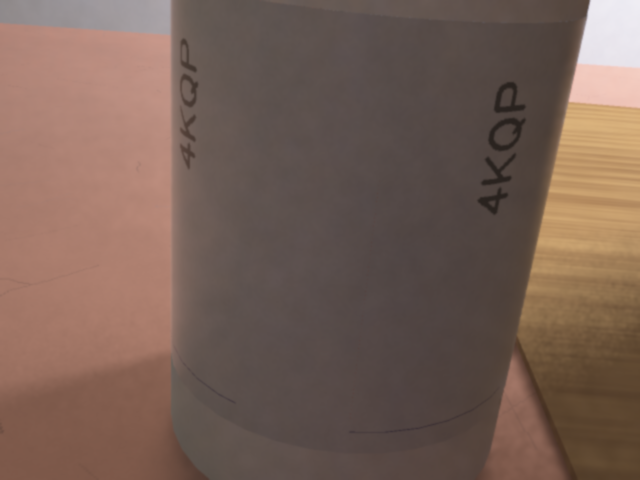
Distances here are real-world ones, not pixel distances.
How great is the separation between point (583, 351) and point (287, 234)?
4.06 inches

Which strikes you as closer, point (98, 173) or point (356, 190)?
point (356, 190)

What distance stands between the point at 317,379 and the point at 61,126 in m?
0.239

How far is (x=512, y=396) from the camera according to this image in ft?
0.527

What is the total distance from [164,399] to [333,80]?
84mm

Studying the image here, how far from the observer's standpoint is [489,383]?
0.408 feet

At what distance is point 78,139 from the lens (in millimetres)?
299

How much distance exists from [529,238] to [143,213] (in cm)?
14.8

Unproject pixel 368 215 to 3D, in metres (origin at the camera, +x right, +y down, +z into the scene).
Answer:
(0.007, -0.003, 0.100)

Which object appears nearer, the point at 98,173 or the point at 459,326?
the point at 459,326

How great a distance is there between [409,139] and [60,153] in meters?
0.216

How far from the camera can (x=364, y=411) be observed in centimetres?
11.4

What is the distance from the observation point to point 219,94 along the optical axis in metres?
0.102

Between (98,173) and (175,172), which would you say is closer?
(175,172)

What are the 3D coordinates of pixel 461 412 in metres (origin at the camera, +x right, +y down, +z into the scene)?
(0.023, 0.028, 0.121)

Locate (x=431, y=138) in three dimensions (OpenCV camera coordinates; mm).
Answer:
(15, -13, 97)

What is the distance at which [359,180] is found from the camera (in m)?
0.098

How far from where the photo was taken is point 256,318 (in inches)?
4.38

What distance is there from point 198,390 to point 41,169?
0.167 meters

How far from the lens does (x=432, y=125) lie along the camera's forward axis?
0.314 feet

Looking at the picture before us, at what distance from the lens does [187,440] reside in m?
0.134
